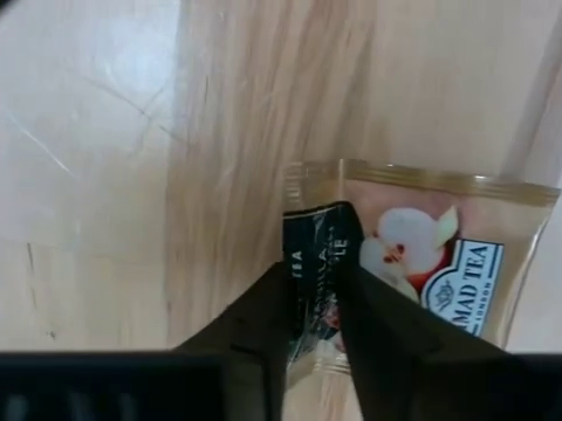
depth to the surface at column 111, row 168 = 8.9 cm
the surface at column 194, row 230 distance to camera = 9.3 cm
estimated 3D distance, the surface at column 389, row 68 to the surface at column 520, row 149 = 3.7 cm
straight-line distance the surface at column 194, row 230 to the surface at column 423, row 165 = 5.7 cm
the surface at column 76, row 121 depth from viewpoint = 8.5 cm
